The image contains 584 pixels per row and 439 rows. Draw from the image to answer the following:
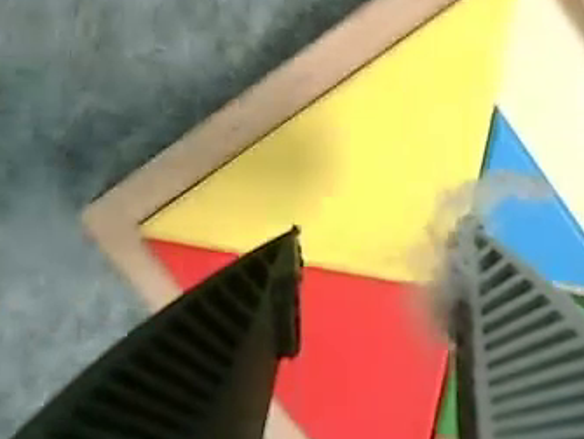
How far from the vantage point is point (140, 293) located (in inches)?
7.06

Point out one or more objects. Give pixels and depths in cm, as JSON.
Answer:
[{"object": "wooden tray", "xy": [323, 72], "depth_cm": 15.6}]

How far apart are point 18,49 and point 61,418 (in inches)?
4.12

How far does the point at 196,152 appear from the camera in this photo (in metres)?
0.166

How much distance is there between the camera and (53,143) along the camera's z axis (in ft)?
0.585

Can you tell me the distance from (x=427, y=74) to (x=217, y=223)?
0.180 feet

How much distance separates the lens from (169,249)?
17.5 cm

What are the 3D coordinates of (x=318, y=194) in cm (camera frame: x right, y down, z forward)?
(0.5, -0.5, 16.4)

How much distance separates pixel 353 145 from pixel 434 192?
0.019 metres

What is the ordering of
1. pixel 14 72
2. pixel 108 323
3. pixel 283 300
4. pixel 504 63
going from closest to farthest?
pixel 283 300 → pixel 504 63 → pixel 14 72 → pixel 108 323

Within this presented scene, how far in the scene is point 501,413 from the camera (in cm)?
8.8

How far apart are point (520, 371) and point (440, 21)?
7.8 centimetres

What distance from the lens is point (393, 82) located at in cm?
15.4

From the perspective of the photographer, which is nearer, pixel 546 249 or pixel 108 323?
pixel 546 249

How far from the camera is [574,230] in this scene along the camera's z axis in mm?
162

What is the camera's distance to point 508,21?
5.84 inches

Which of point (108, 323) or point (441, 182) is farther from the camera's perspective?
point (108, 323)

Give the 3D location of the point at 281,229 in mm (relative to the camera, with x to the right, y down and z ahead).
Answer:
(-2, 2, 168)
